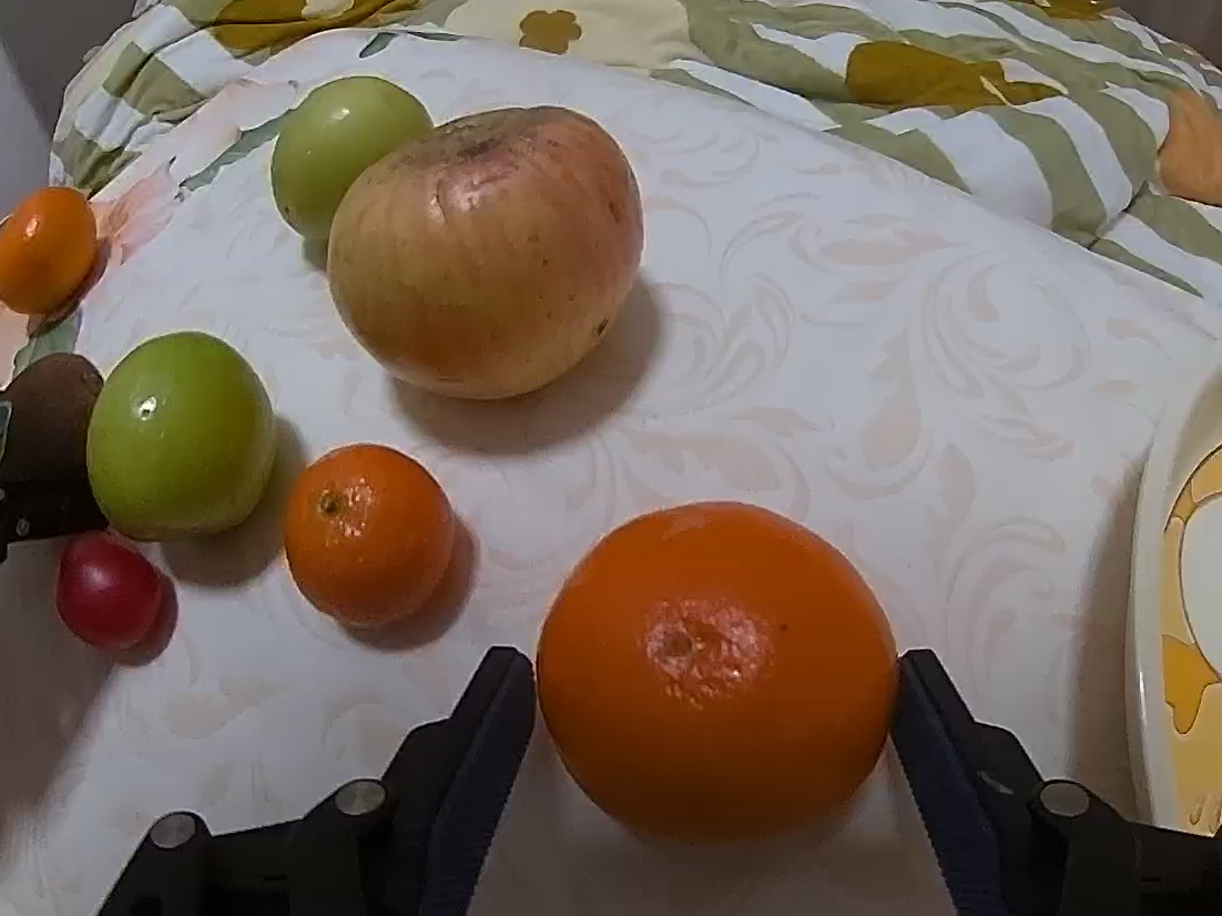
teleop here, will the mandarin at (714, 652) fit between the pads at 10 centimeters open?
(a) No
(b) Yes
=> (b)
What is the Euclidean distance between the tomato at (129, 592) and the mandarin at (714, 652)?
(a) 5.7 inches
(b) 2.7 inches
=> (a)
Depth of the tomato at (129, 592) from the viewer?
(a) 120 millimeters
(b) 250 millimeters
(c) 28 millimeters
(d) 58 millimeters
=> (a)
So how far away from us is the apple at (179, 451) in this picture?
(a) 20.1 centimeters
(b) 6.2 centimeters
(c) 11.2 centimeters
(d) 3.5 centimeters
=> (c)
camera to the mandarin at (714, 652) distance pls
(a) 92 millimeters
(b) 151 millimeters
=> (a)
